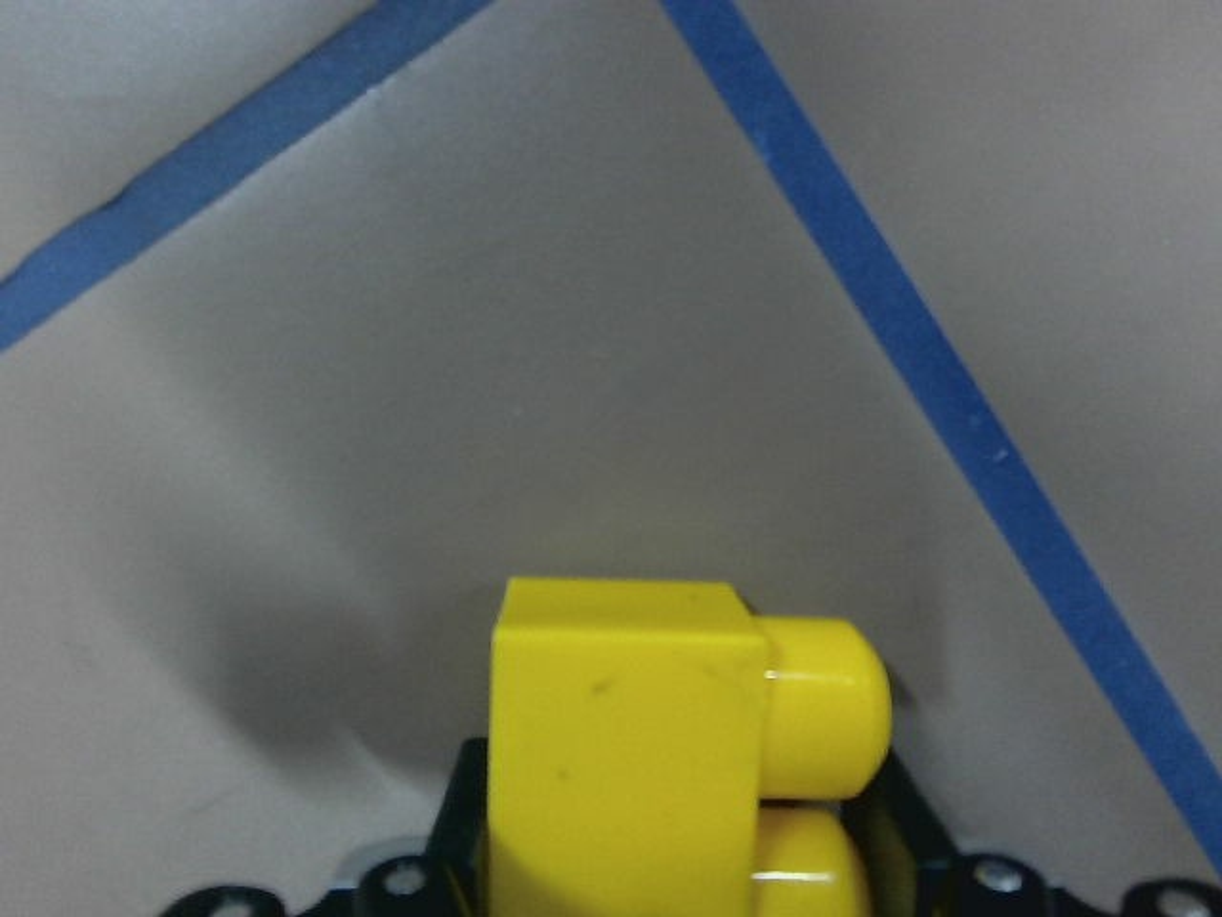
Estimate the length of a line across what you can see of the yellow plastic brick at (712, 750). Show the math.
True size ≈ 5.6 cm
Opposite edges: (489, 746), (887, 754)
Size in pixels = sqrt((887 - 489)^2 + (754 - 746)^2) = 398 px
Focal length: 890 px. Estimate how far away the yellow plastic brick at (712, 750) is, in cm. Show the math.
Distance from the camera = focal length * true size / size in pixels = 890 * 5.6 / 398 = 12.5 cm
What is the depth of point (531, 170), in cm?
14.5
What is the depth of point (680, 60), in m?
0.144
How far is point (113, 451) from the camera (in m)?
0.146
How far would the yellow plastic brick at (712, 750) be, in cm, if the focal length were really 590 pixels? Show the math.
Distance from the camera = focal length * true size / size in pixels = 590 * 5.6 / 398 = 8.3 cm
